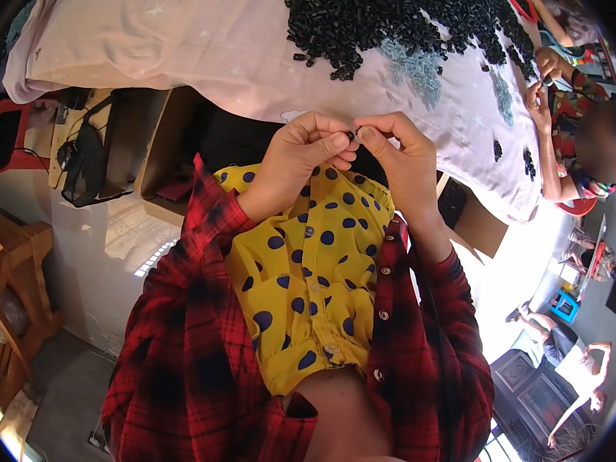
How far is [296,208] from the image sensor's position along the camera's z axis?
331 mm

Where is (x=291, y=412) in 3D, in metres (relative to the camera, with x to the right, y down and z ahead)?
(-0.010, 0.130, 0.133)

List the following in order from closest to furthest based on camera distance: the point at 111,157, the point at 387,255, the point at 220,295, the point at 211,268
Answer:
the point at 220,295 < the point at 211,268 < the point at 387,255 < the point at 111,157

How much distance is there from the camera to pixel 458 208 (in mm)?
1000

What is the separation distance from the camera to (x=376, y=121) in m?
0.225

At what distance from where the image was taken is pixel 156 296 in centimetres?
23.6

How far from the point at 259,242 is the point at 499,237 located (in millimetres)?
991

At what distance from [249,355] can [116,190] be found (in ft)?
3.024

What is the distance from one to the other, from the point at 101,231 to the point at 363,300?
5.954 ft

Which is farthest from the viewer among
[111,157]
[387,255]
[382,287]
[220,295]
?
[111,157]

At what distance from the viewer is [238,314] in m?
0.169

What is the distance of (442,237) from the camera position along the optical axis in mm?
261

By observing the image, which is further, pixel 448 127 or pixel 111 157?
pixel 111 157

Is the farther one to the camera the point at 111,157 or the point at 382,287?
the point at 111,157

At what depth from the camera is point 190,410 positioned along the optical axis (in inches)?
4.13

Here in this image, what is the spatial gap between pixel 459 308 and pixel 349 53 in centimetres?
40.5

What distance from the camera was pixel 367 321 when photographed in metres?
0.215

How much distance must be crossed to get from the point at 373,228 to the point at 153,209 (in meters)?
0.612

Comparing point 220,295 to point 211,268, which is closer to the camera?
point 220,295

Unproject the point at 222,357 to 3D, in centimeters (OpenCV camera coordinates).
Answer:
(-5.9, 9.0, 14.2)

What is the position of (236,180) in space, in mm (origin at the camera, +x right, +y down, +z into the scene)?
(-108, -76, 344)

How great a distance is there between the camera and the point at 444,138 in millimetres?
338

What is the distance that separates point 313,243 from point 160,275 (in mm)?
210
